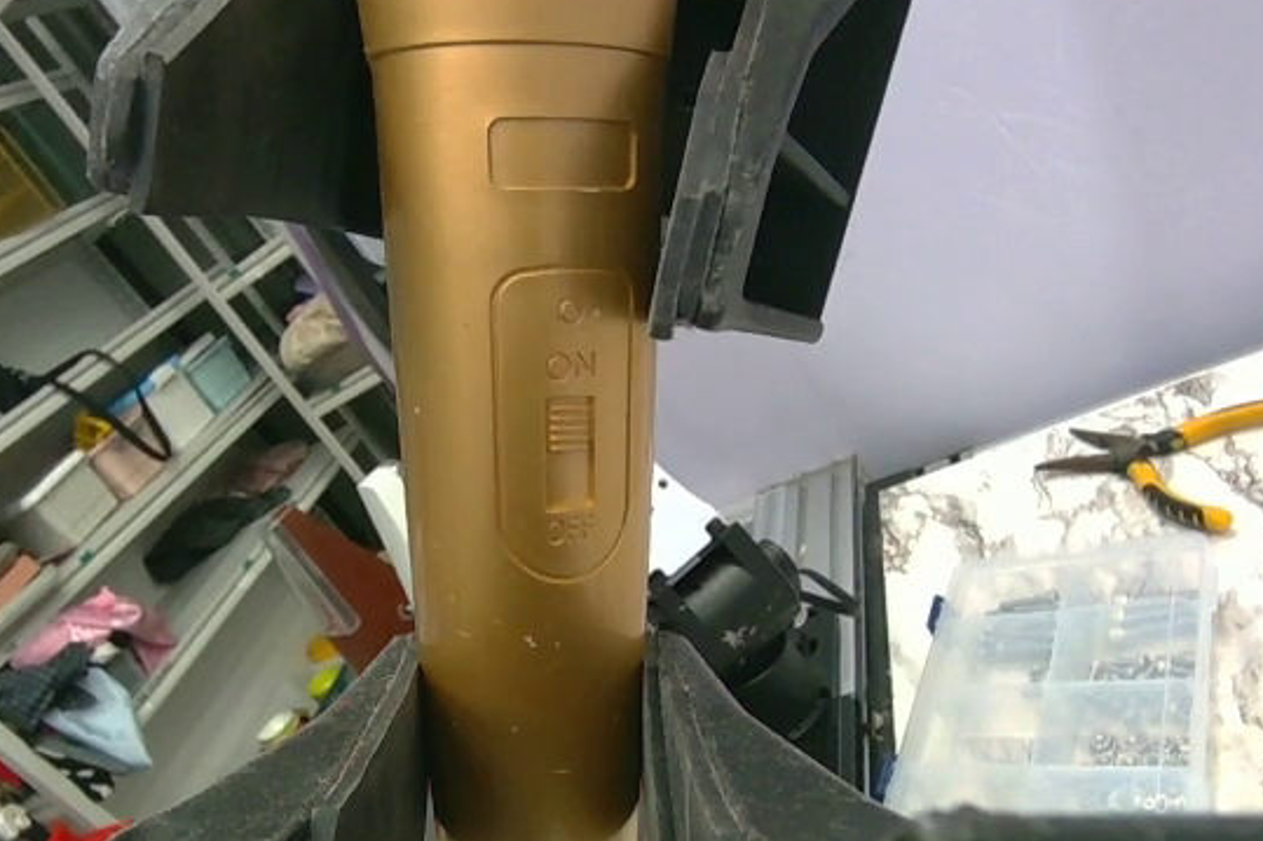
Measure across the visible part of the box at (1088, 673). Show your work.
Physical span ≈ 13.7 cm
Edges: (924, 673), (1207, 673)
Span in pixels = 1207 − 924 = 283 px
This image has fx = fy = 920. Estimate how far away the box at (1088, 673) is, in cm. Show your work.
Distance = focal length × physical span / span in pixels = 920 × 13.7 / 283 = 44.5 cm
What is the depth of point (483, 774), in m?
0.128
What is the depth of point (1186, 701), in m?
0.409
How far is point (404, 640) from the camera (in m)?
0.138
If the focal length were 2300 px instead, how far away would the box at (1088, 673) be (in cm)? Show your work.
Distance = focal length × physical span / span in pixels = 2300 × 13.7 / 283 = 111.3 cm
